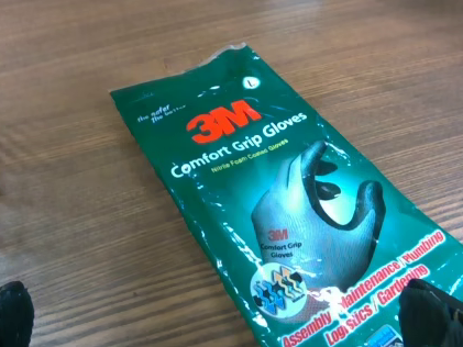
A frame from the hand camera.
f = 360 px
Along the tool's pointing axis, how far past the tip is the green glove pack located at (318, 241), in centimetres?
10.5
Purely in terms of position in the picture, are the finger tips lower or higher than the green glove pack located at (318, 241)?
lower
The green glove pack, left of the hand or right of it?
right
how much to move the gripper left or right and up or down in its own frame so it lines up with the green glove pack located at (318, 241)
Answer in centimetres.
right 6.1, down 5.9
